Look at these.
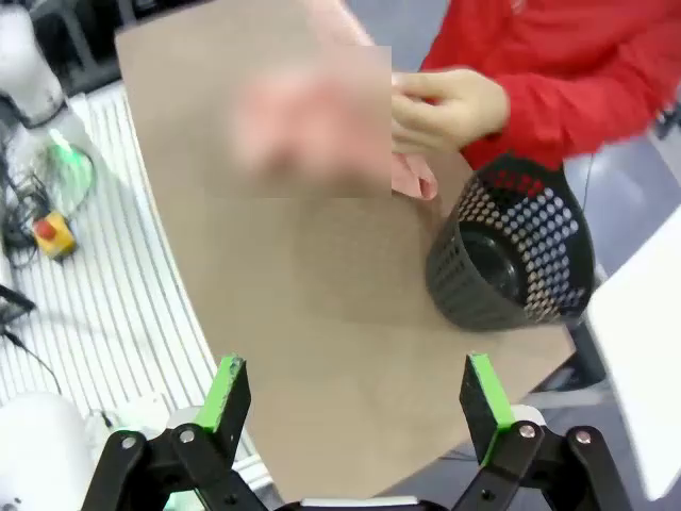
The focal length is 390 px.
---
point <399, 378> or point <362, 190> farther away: point <362, 190>
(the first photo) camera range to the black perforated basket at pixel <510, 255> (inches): 26.7
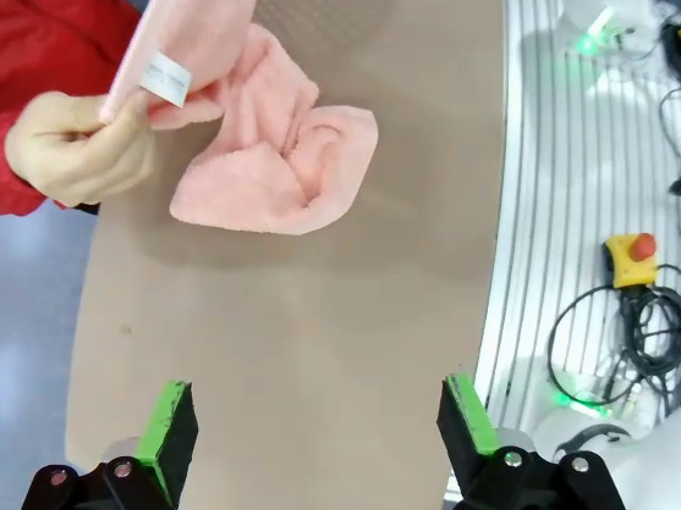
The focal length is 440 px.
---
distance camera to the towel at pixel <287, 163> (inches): 22.5
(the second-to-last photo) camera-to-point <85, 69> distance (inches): 57.9
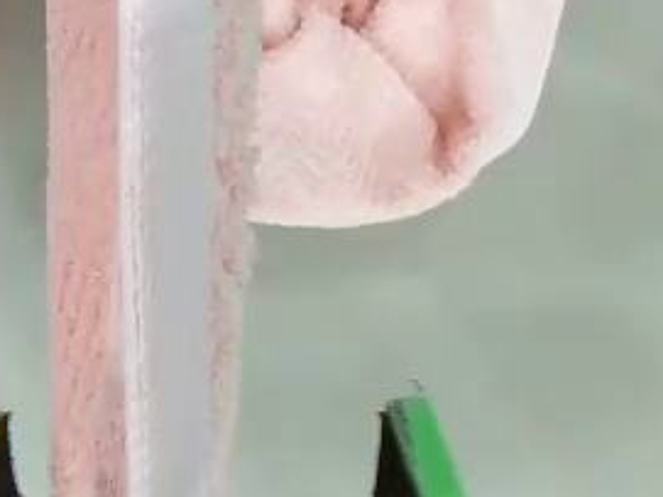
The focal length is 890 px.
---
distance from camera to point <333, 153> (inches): 17.7
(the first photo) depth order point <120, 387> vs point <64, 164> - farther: point <64, 164>
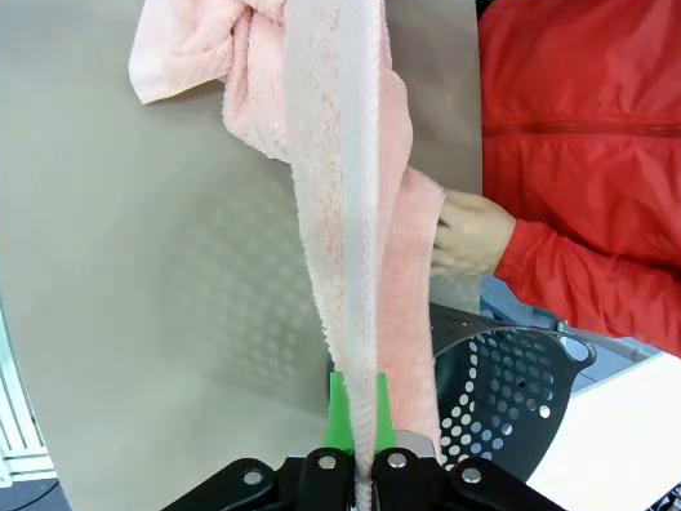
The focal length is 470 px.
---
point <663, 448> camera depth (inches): 40.0
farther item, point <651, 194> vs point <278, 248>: point <278, 248>
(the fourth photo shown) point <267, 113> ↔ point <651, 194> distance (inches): 14.7
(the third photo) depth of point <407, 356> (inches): 21.6
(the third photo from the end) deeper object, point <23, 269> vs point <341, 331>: point <23, 269>
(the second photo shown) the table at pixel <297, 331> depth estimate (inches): 22.7
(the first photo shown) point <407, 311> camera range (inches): 24.9
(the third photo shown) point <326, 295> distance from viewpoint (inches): 21.4
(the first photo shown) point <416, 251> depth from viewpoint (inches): 26.4
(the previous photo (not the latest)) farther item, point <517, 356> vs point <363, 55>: point <517, 356>
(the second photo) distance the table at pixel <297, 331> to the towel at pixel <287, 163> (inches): 8.8
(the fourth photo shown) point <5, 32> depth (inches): 14.2
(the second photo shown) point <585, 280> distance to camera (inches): 26.2
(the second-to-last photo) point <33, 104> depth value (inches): 20.9
